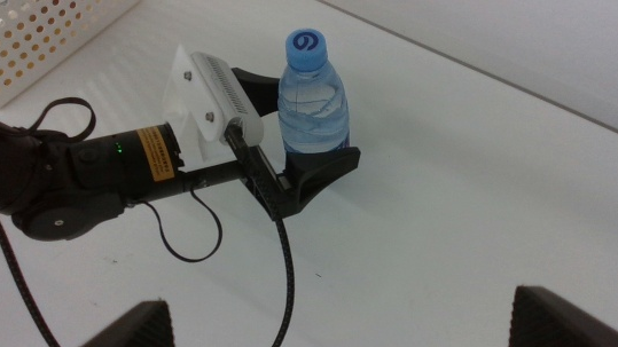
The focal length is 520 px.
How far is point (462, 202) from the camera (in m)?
0.512
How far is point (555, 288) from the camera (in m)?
0.469
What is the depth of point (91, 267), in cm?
48.7
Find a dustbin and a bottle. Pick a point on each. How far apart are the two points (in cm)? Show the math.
Dustbin: pixel (36, 33), depth ≈ 58.8 cm
Bottle: pixel (314, 109), depth ≈ 44.7 cm
Offset across the image ≈ 33.4 cm
Depth offset = 58.8 - 44.7 = 14.1 cm
Straight-line distance = √(offset across the image² + depth offset²) = √(33.4² + 14.1²) = 36.3 cm
